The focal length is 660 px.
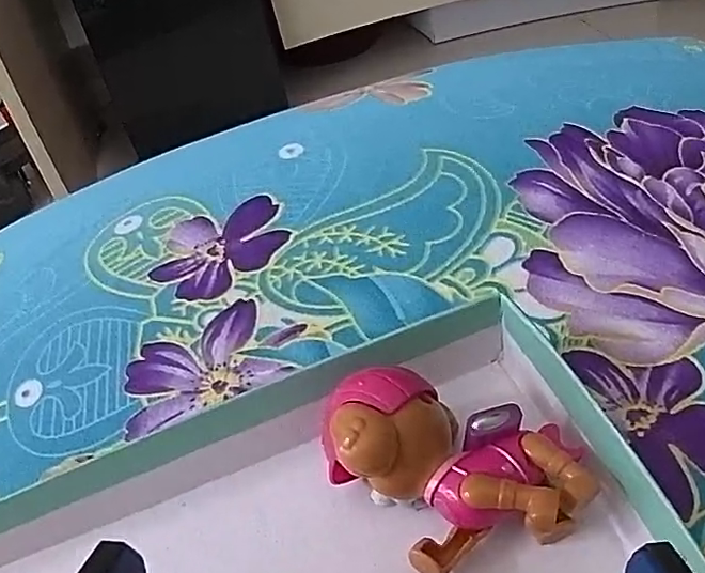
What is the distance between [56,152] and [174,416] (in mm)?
858

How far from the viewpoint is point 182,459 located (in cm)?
20.7

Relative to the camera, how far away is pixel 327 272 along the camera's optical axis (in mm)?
275

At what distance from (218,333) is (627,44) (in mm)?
314

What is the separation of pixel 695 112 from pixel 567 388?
0.700 ft

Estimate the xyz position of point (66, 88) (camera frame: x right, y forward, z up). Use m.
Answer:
(-0.553, 1.153, 0.398)

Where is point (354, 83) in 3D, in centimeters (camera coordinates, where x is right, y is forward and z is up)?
(0.1, 131.5, 42.1)

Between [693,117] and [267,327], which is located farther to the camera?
[693,117]

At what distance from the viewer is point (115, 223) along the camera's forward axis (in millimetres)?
329

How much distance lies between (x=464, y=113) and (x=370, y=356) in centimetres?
17.7

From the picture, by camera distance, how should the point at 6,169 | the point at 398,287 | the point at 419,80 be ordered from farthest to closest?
the point at 6,169
the point at 419,80
the point at 398,287

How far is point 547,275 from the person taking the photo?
249mm

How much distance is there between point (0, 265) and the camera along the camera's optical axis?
0.331 meters

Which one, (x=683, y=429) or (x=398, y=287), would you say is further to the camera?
(x=398, y=287)

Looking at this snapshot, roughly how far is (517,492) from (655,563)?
0.072 m

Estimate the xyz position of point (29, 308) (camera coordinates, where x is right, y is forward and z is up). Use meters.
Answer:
(-0.161, 0.300, -0.007)

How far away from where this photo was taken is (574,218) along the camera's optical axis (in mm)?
266

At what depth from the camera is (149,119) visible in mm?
1197

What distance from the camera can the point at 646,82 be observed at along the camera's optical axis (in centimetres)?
33.6

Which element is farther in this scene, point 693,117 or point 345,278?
point 693,117

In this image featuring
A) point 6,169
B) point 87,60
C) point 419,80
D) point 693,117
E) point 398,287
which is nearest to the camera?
point 398,287

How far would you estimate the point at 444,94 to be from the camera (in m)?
0.350

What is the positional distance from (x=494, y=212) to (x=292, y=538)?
16.2 centimetres
